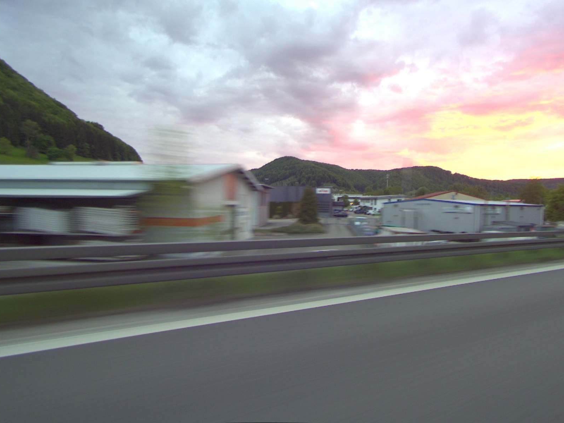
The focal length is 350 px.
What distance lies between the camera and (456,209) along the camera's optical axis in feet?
157

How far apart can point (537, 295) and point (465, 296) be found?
1420 millimetres

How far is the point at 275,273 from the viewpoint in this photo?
6.22m

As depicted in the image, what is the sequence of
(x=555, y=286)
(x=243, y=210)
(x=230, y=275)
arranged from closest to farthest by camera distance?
(x=230, y=275)
(x=555, y=286)
(x=243, y=210)

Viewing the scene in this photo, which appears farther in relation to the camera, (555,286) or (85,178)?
(85,178)

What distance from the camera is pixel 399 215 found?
55948mm

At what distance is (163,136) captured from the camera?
8807 millimetres

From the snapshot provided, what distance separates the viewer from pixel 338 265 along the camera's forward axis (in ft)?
23.1

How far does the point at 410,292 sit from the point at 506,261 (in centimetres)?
586

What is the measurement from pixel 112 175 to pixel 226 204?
37.2 ft

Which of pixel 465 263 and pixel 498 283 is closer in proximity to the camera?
pixel 498 283

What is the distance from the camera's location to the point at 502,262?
10634mm

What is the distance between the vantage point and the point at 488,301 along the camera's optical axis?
628cm

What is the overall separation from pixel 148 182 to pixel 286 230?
3339cm

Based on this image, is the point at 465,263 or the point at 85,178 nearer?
the point at 465,263

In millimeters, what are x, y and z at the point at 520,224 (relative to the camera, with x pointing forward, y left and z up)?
(46094, -30785, -1654)

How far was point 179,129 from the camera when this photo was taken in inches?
357

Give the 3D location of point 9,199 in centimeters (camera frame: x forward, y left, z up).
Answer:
(2258, 1829, 75)

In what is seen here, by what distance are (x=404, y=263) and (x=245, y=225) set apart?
34.3 m

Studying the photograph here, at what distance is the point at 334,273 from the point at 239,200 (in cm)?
3163

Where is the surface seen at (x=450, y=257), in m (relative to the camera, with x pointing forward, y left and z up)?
(9.56, -4.54, -1.19)

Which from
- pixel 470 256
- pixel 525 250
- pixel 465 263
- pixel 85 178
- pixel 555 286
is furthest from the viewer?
pixel 85 178

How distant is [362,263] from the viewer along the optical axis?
24.1 ft
